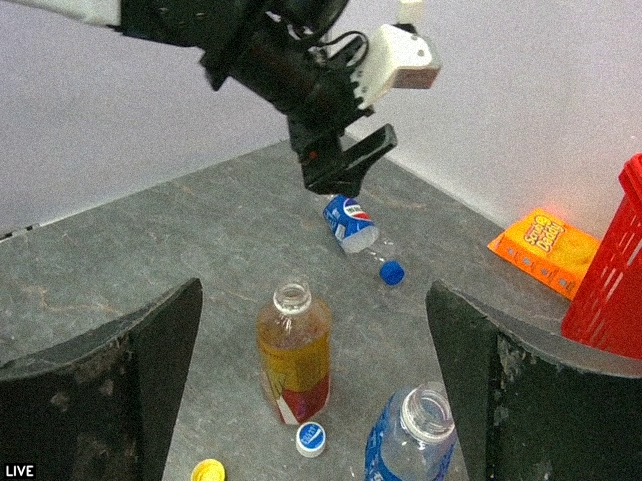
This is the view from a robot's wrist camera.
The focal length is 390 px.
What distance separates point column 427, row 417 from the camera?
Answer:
About 226 mm
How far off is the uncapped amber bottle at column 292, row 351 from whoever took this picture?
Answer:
About 329 mm
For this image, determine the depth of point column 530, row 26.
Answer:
About 543 mm
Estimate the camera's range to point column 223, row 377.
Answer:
About 450 mm
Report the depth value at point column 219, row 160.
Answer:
About 822 mm
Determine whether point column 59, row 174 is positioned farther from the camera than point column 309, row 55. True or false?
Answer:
True
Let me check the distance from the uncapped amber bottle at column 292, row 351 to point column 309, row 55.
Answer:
About 247 mm
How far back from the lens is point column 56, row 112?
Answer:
About 623 mm
